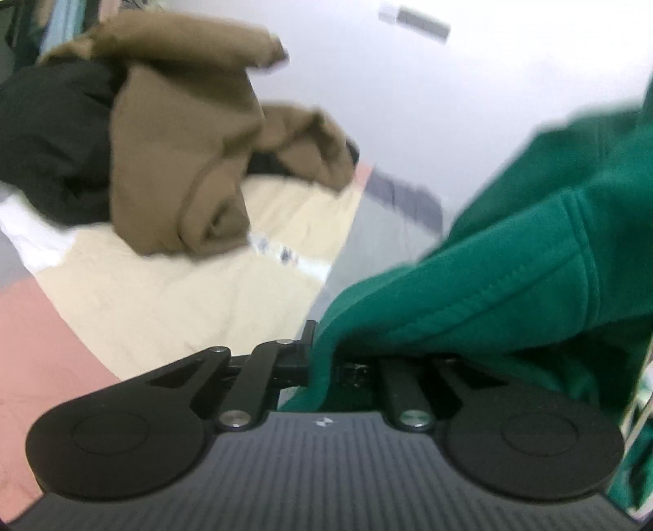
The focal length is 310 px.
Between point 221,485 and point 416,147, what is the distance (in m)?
1.535

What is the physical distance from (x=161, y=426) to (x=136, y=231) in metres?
0.266

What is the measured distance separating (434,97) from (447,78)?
0.117 m

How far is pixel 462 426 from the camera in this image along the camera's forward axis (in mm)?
55

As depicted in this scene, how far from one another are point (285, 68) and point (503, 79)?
108.1 centimetres

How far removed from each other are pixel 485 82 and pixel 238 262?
1.420 metres

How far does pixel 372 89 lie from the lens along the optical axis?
51.51 inches

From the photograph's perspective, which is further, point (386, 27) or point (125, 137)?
point (386, 27)

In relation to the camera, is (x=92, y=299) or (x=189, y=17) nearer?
(x=92, y=299)

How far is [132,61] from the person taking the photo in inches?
10.90

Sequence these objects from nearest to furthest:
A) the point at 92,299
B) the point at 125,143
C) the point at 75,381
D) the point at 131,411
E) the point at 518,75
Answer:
the point at 131,411
the point at 75,381
the point at 92,299
the point at 125,143
the point at 518,75

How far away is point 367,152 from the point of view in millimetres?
1478

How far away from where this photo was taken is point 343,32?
1.190 m

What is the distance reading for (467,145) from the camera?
1300 millimetres

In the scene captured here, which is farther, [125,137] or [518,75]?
[518,75]

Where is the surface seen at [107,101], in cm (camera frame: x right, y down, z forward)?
(-25.5, -18.1, 25.5)

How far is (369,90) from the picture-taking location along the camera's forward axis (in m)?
1.317

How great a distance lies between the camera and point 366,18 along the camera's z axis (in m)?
1.126

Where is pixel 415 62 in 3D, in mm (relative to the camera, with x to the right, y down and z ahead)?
(417, -900, 1180)

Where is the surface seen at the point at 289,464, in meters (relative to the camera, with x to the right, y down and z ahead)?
(-0.007, 0.038, 0.047)

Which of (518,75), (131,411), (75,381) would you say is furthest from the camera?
(518,75)

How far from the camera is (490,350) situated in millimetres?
79
